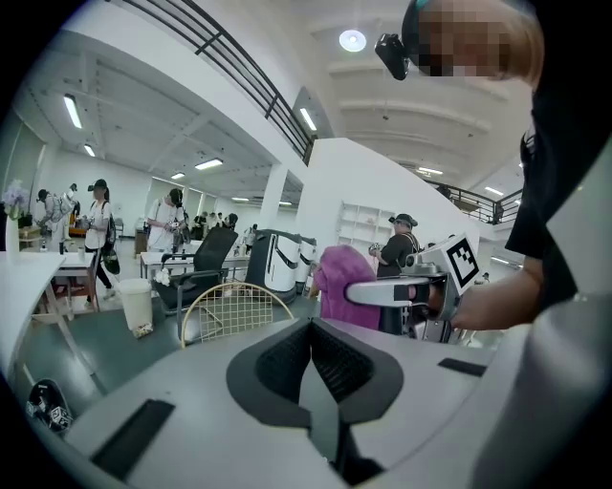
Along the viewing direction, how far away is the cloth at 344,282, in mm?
186 mm
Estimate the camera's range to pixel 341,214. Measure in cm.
278.7 cm
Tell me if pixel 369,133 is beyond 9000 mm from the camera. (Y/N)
N
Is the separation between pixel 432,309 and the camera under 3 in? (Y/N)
N
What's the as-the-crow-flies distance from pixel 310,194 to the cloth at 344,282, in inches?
127.0 in
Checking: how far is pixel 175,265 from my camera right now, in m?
1.368 m
